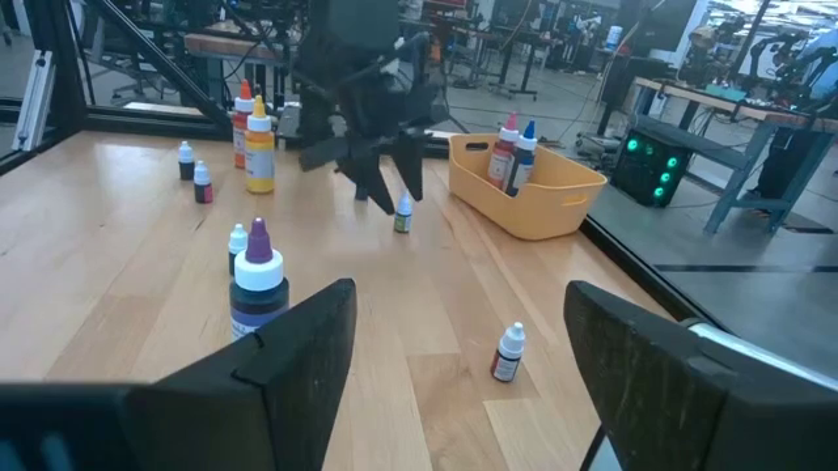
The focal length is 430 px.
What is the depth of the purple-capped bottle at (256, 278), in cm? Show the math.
Physical size ~ 2.8 cm
Edge pixels: (235, 278), (286, 278)
Size in pixels = 286 - 235 = 51 px
Distance from the camera = focal length * physical size / size in pixels = 430 * 2.8 / 51 = 23.6 cm
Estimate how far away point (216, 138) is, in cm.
67.5
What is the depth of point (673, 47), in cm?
314.0
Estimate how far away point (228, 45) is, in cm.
128.9
